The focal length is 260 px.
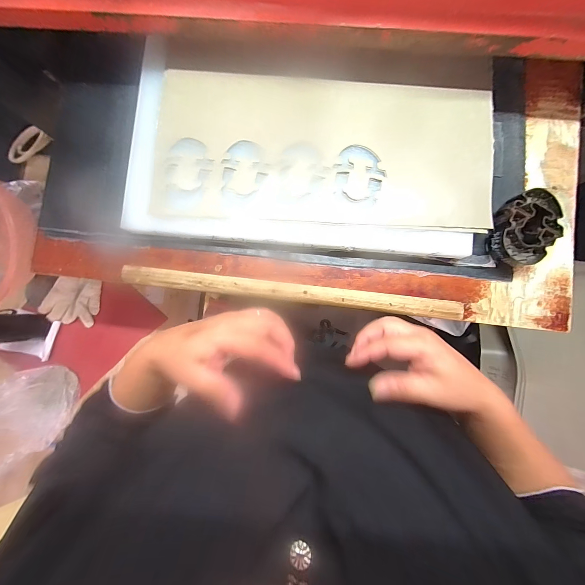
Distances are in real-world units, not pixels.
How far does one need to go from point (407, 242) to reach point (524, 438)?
297 mm

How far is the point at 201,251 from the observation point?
0.482m

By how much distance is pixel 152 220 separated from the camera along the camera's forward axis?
45.9 centimetres

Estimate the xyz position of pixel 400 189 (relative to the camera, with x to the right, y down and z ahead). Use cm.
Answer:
(18.3, -17.4, 43.9)

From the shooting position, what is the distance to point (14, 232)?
1.795 ft

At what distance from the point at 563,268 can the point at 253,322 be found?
1.895ft

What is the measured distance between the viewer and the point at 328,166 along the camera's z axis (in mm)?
441

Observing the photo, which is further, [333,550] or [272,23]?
[272,23]

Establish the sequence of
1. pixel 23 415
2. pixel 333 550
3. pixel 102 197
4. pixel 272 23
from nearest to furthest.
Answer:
pixel 333 550 < pixel 272 23 < pixel 102 197 < pixel 23 415

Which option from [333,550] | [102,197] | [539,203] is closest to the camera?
[333,550]

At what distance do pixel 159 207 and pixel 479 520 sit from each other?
1.793 ft

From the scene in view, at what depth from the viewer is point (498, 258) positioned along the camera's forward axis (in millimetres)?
451

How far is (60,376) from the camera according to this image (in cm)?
73.1

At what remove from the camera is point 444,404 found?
9.00 inches

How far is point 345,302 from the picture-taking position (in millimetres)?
446

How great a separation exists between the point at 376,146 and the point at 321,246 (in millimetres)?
191

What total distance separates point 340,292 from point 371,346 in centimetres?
20.5

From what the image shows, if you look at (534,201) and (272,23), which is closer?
(272,23)

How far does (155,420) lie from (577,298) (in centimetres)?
188.2

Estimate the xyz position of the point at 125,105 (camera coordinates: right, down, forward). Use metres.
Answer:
(-0.327, -0.367, 0.510)

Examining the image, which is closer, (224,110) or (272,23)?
(272,23)

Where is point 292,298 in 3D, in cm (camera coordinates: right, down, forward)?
(0.0, 1.0, 44.8)

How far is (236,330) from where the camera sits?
0.226 m
